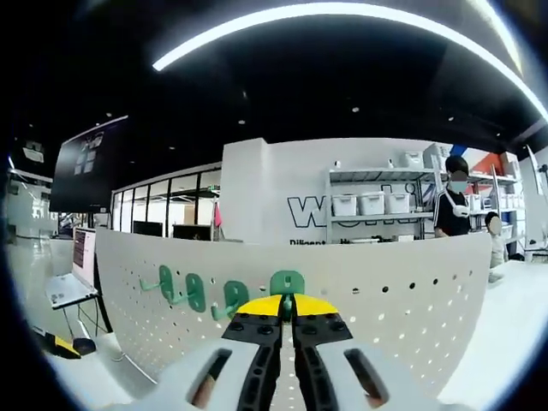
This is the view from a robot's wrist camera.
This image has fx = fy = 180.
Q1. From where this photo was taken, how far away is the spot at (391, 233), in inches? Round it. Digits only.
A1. 89

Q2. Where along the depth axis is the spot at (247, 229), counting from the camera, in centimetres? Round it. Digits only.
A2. 262

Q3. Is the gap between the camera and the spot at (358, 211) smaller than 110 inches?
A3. Yes.

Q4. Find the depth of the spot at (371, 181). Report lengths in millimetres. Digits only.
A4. 2436

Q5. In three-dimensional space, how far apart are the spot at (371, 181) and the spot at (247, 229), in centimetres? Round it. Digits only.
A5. 197

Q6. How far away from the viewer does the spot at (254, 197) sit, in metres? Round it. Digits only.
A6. 2.66

